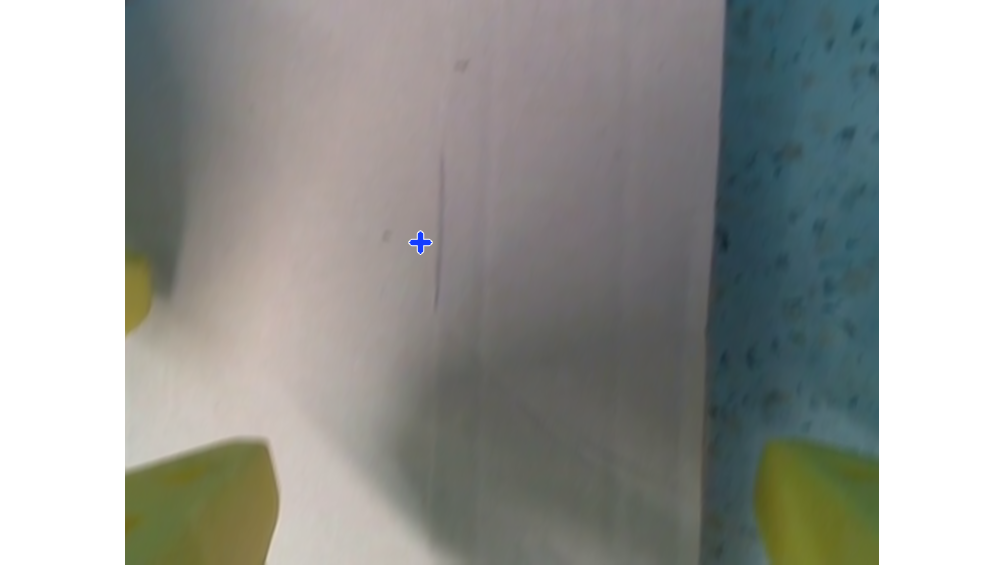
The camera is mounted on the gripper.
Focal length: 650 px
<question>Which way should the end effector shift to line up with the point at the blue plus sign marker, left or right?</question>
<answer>Left.</answer>
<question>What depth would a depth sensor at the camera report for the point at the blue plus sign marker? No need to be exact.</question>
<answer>Estimated at 0.10 m.</answer>
